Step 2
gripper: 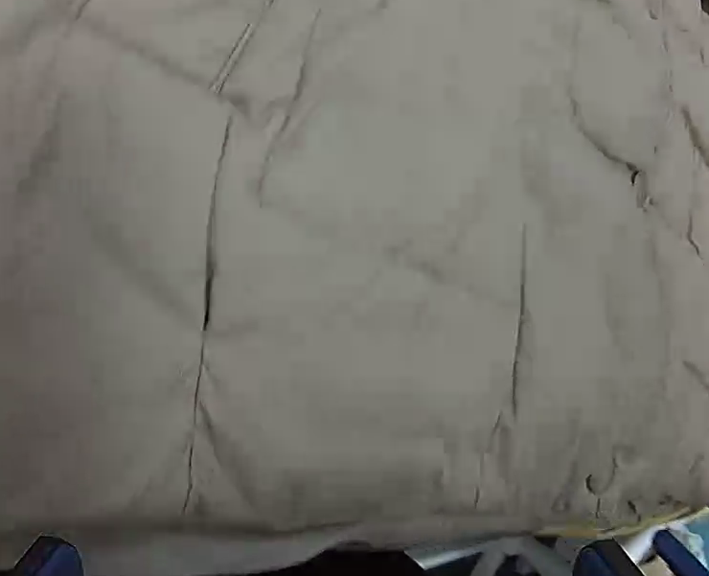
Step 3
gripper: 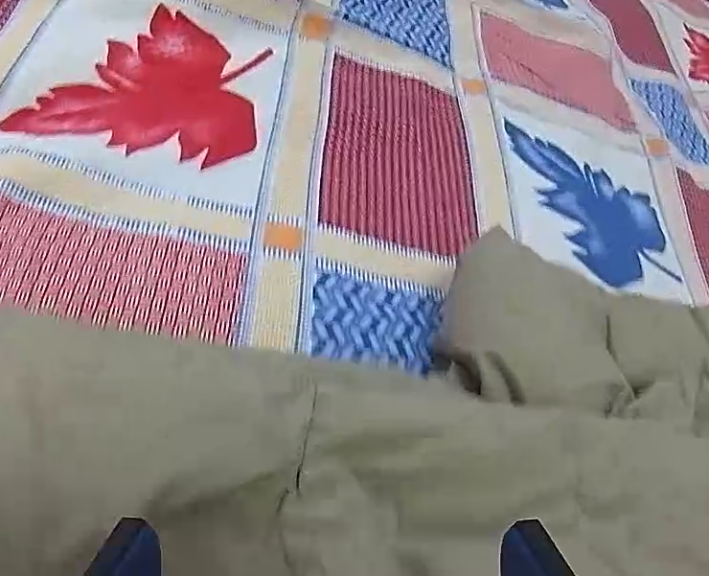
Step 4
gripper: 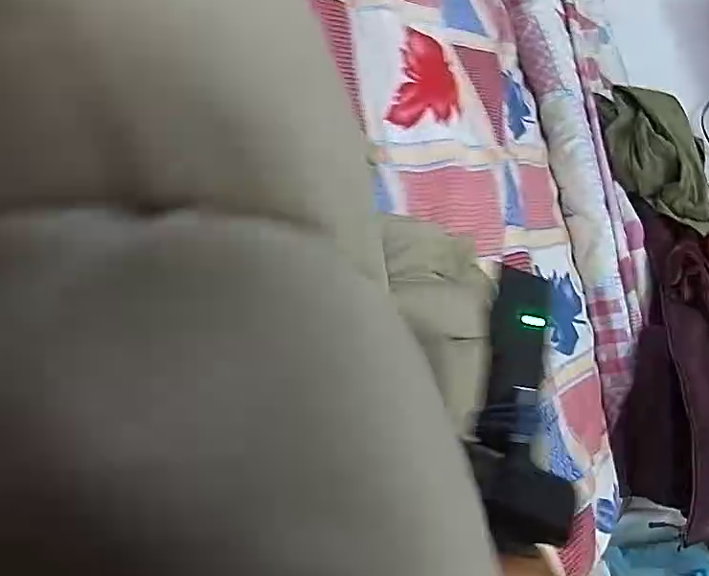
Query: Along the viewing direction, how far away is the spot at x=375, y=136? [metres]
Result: 0.537
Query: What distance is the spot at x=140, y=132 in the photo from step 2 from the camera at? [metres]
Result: 0.112
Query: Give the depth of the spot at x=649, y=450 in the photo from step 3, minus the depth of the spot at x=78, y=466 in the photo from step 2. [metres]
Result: 0.083
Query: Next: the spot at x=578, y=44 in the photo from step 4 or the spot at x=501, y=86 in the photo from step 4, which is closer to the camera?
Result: spot at x=501, y=86 in the photo from step 4
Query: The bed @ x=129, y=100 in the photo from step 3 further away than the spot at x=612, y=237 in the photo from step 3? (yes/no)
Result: no
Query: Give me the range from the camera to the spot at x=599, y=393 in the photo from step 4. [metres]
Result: 0.747
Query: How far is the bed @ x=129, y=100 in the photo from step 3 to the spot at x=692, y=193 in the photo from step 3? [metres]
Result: 0.434
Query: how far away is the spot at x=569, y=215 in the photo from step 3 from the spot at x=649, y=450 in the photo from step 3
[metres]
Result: 0.211
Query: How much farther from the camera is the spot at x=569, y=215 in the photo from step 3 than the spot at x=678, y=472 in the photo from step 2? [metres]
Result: 0.080
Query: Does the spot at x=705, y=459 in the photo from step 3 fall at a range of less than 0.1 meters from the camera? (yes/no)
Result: no
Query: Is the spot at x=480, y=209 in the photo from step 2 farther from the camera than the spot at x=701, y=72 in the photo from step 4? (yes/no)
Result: no
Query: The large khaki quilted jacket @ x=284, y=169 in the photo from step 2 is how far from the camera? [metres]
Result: 0.131
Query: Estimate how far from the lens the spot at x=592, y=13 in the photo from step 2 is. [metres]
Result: 0.203
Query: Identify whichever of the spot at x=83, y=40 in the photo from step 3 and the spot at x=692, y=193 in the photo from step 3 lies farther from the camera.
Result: spot at x=692, y=193 in the photo from step 3
